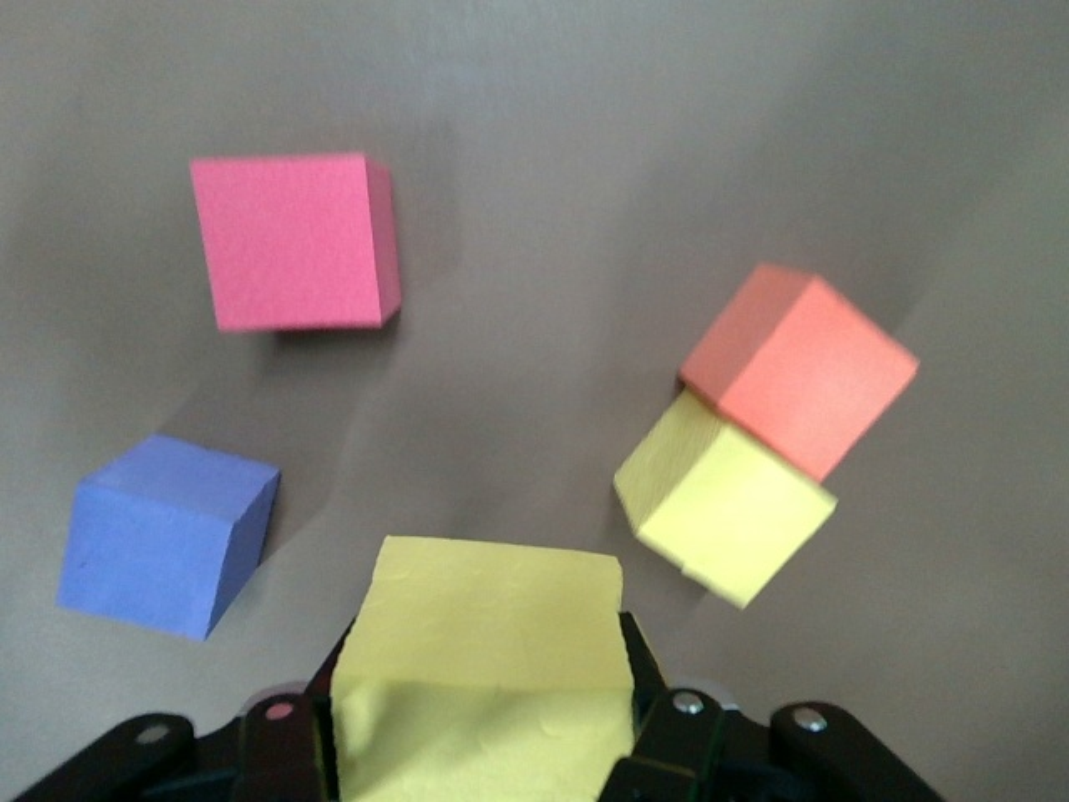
1. To drag the orange matte foam cube @ (792, 363) across to the yellow block @ (710, 500), does it go up or down in the image?
down
2. Is the orange matte foam cube @ (792, 363) too wide for a 10 cm grip?
no
3. Should the yellow block @ (710, 500) be slid right or left to be centred horizontally, assuming the camera doesn't move?
left
4. Is the yellow block @ (710, 500) less than 5.2 cm in width?
no
